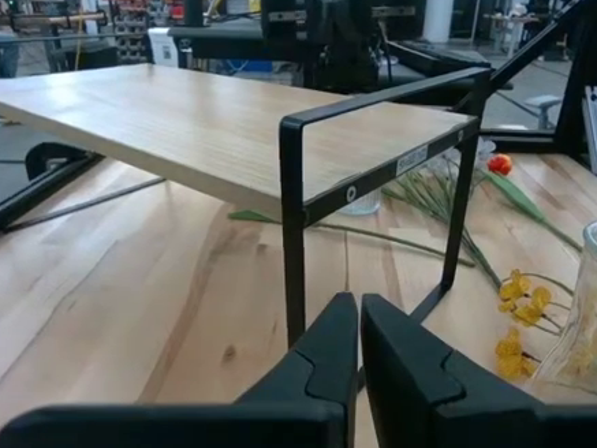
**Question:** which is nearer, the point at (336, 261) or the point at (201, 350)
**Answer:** The point at (201, 350)

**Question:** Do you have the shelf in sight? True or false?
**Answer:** True

